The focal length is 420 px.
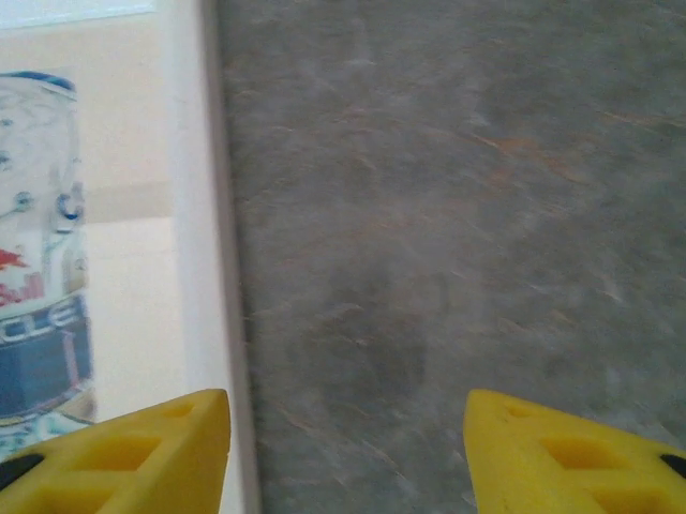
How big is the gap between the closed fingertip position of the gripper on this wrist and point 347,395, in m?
0.10

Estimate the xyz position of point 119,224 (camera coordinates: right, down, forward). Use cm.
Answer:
(-11.0, -1.4, 20.0)

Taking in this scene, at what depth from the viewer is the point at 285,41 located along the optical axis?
8.00 inches

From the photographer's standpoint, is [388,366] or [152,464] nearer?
[152,464]

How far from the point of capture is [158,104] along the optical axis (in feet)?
0.67

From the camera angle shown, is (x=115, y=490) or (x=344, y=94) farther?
(x=344, y=94)

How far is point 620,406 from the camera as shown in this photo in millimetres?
190

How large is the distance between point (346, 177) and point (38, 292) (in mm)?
158

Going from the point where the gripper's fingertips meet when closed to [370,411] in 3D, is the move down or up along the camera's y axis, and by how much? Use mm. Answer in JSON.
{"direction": "down", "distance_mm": 38}

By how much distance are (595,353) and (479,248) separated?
0.234 feet

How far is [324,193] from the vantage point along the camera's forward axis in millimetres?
199

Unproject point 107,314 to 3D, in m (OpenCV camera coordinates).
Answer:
(-0.114, 0.029, 0.198)

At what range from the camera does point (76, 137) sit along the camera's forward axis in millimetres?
203

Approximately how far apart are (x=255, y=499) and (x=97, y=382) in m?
0.09

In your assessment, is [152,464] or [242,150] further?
[242,150]

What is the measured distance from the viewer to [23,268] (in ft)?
0.66

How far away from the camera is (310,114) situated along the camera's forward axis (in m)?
0.20

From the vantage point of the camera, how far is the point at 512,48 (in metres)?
0.20

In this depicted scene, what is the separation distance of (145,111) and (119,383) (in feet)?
0.43

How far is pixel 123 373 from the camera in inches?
7.69

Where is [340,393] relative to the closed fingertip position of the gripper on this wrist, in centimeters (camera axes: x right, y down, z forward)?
(-0.4, 3.0, 10.0)

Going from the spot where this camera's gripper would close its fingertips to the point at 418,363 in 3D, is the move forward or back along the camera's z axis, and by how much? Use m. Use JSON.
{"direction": "forward", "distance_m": 0.100}

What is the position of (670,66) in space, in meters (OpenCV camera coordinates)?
(0.154, -0.089, 0.198)

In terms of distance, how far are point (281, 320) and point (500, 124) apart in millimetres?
139

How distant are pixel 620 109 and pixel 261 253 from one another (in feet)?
0.60
